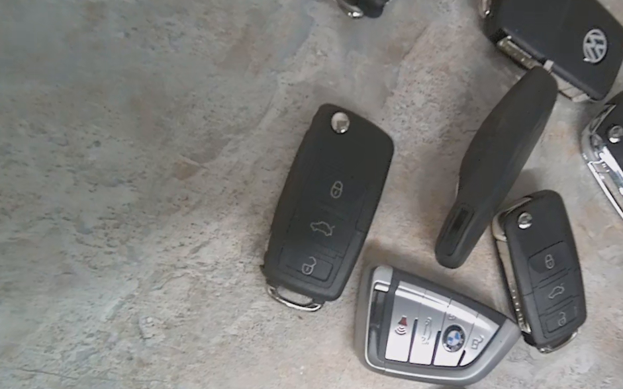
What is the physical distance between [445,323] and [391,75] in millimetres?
94

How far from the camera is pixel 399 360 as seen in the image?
16.5 centimetres

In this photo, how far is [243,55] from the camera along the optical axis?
16.8cm

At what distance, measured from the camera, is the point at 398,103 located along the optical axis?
0.177 meters

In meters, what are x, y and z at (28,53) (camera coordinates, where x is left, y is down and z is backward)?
(0.081, -0.037, -0.158)

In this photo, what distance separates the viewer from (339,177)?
15.8 cm

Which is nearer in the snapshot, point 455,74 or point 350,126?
point 350,126

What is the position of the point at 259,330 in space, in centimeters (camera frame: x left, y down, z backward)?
(1.9, 4.9, -16.9)

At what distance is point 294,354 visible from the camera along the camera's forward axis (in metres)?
0.171

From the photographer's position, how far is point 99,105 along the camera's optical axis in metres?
0.161

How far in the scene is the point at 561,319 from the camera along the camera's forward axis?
17.5 cm

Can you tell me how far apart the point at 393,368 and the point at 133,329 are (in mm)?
94

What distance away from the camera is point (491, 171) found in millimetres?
158

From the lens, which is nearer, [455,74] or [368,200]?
[368,200]

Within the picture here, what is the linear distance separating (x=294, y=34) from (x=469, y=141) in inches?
3.05

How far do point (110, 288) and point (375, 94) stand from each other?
0.113 m

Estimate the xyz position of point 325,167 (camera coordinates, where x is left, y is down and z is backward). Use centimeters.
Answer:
(-0.6, -0.8, -15.7)

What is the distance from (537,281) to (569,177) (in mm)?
52

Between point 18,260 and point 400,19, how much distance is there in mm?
150

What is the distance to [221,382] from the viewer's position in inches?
6.56
